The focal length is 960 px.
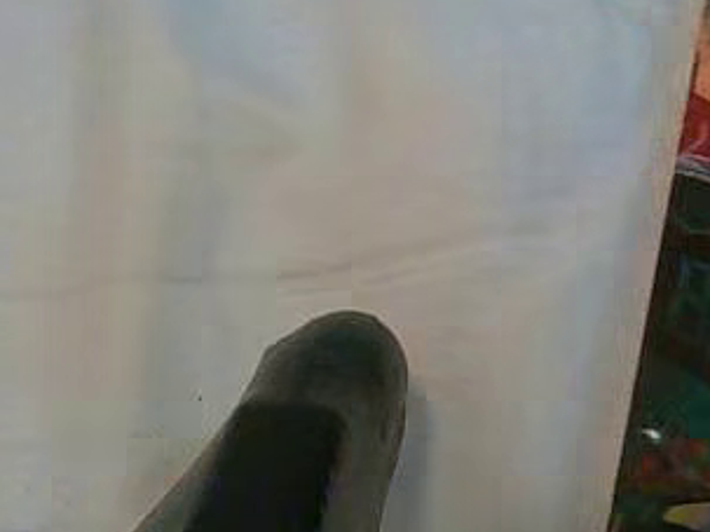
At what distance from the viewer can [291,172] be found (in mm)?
134

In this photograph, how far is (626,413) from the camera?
0.341 ft

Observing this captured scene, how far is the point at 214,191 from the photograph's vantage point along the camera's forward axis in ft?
0.443

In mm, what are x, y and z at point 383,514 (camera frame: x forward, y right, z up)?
(100, 3, -26)

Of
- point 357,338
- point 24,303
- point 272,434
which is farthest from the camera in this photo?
point 24,303

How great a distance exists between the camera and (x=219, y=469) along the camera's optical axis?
7.7 centimetres

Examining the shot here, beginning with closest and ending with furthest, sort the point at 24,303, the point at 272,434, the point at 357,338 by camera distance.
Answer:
the point at 272,434 → the point at 357,338 → the point at 24,303

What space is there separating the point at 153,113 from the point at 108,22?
2.3cm

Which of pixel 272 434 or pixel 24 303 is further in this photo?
pixel 24 303

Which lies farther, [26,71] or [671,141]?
[26,71]

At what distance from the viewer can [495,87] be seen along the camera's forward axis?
0.135 meters

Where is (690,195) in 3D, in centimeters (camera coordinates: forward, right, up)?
(11.6, 4.2, 0.9)

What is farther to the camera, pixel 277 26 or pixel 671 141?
pixel 277 26

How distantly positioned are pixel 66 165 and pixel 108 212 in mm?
12

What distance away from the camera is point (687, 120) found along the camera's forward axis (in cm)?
12.3

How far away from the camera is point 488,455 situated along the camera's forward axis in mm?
104

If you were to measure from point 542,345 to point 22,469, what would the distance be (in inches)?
2.42

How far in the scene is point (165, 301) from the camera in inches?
4.98

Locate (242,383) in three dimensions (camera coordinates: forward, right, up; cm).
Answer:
(11.9, -1.3, -1.4)

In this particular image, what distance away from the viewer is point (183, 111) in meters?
0.144

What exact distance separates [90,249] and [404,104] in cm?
4.6

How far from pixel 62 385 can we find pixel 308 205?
0.123 feet

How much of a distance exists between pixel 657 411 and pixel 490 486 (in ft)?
0.068
